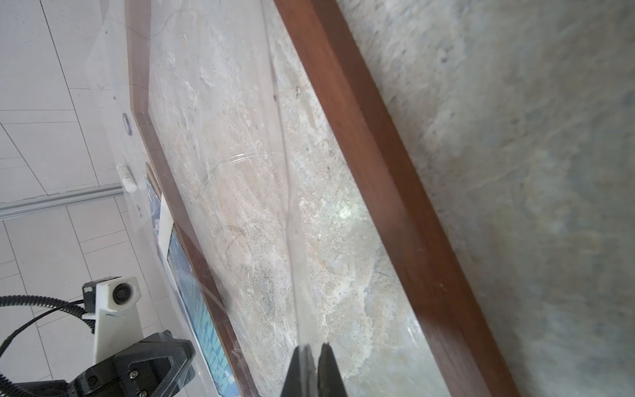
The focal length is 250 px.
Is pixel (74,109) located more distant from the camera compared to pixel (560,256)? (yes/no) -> yes
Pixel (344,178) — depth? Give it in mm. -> 118
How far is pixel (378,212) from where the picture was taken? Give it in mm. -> 96
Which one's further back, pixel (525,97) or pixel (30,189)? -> pixel (30,189)
